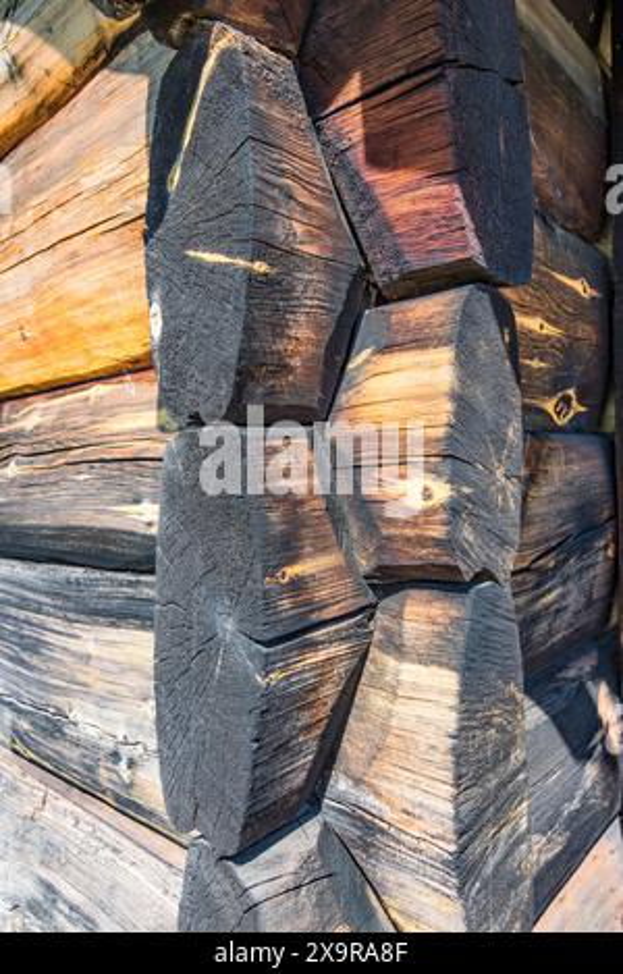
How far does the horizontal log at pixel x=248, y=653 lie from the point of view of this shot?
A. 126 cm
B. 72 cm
B
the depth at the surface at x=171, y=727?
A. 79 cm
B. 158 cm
A
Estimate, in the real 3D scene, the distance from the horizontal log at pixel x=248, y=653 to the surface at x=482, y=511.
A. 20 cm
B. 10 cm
A
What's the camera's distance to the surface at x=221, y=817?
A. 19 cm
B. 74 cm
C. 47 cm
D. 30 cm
B
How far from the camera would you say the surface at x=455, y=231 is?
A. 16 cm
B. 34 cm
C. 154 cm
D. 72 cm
D
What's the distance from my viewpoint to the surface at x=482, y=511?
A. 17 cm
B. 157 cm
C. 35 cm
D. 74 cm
D
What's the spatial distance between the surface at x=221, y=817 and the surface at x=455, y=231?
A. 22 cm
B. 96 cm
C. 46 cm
C
